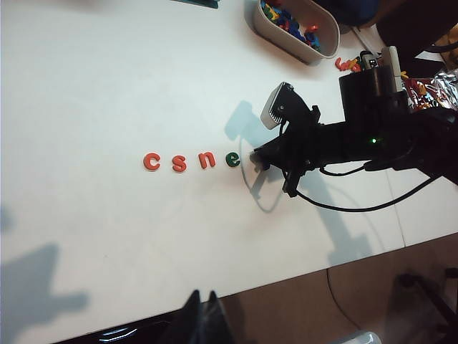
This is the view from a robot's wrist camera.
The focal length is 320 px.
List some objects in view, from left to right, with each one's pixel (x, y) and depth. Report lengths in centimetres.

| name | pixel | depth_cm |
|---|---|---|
| red letter s | [179, 165] | 47.5 |
| red letter n | [202, 157] | 49.5 |
| beige plastic bin | [307, 13] | 65.7 |

